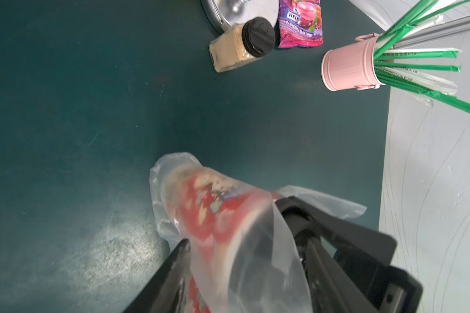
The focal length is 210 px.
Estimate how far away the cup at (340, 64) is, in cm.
42.8
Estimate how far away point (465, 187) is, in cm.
55.4
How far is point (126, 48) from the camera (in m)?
0.257
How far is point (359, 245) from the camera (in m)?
0.145
